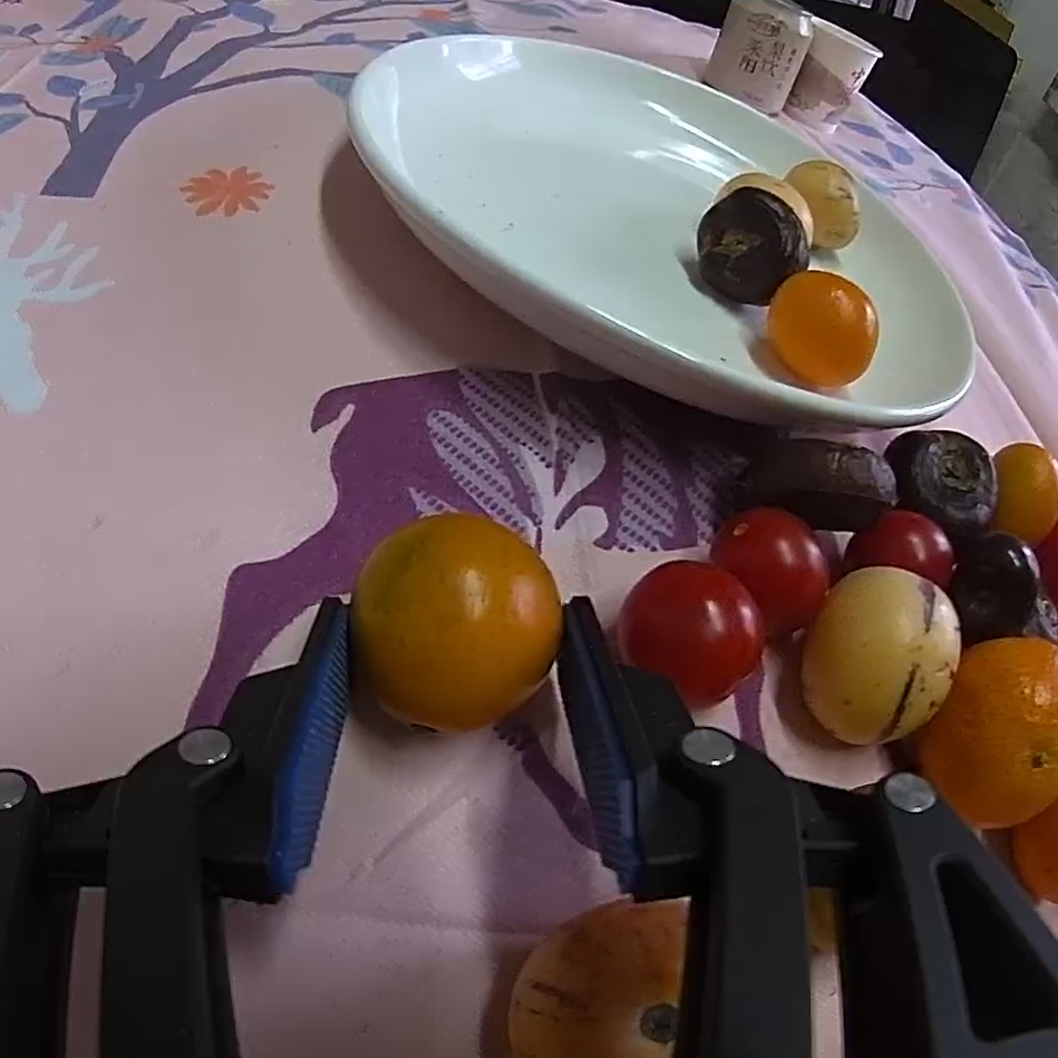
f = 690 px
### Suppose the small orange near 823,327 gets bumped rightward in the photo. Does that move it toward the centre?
no

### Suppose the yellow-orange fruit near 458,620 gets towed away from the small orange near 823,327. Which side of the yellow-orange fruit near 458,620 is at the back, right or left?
right

